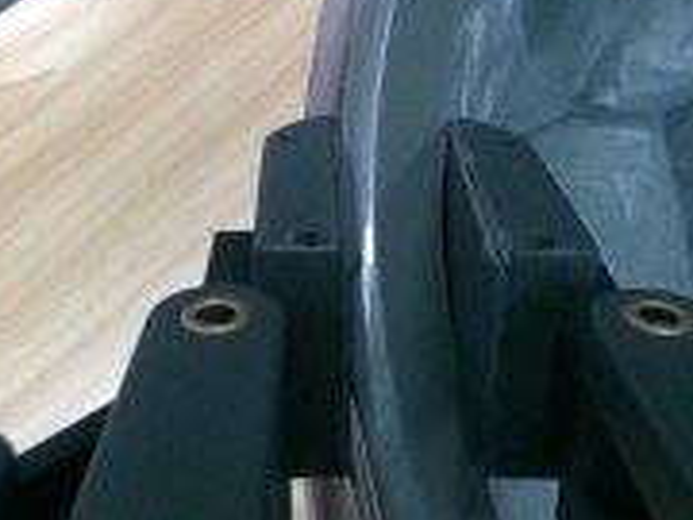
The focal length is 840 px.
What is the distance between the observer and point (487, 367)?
8.6 centimetres

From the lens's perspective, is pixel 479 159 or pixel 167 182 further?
pixel 167 182

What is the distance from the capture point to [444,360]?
0.097 m

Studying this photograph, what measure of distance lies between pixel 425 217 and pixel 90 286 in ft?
0.991

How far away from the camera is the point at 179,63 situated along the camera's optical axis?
418 mm

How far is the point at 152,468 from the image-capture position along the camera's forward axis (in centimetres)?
5.9

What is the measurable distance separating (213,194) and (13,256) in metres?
0.095

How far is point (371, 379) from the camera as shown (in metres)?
0.093

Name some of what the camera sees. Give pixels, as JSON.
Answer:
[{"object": "ring", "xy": [402, 337]}]

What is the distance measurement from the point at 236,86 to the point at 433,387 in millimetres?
341

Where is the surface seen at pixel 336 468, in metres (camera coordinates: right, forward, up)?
(-0.001, 0.091, -0.022)

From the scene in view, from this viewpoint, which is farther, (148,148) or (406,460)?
(148,148)

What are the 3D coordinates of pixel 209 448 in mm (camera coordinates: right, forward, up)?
(-10, 61, -14)

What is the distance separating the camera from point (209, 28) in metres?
0.426

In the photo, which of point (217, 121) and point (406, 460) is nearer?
point (406, 460)

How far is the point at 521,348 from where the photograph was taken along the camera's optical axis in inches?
3.29

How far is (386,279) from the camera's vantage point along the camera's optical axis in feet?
0.321
